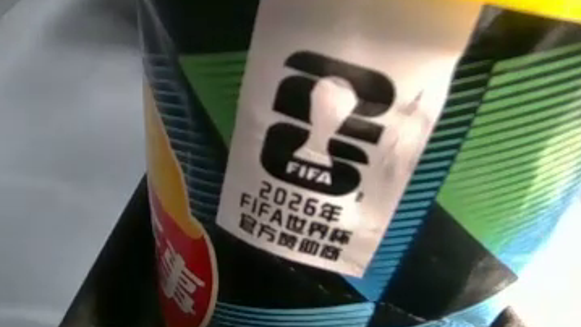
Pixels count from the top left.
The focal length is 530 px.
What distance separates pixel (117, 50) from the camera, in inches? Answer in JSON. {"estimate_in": 16.7}
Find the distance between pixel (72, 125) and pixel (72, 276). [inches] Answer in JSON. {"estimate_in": 4.9}
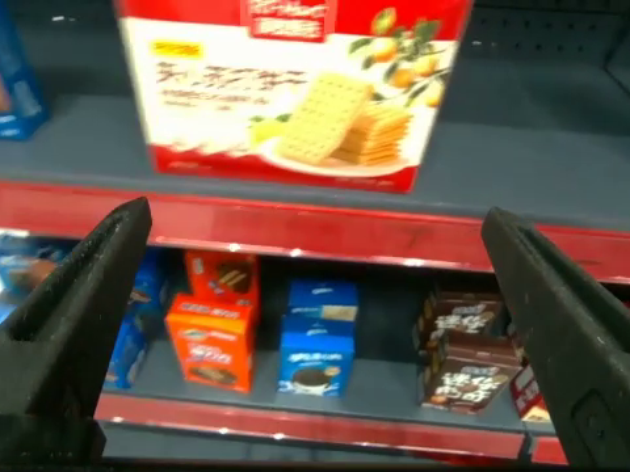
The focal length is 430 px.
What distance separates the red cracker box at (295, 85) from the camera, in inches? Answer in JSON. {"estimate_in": 10.7}
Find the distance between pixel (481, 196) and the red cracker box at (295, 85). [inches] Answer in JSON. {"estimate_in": 6.5}
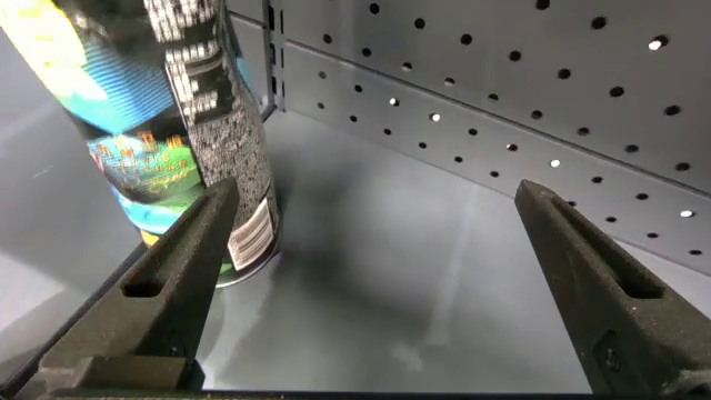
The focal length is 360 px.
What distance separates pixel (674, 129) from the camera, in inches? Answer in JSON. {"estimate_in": 6.5}
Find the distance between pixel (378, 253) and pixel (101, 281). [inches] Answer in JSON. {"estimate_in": 5.7}
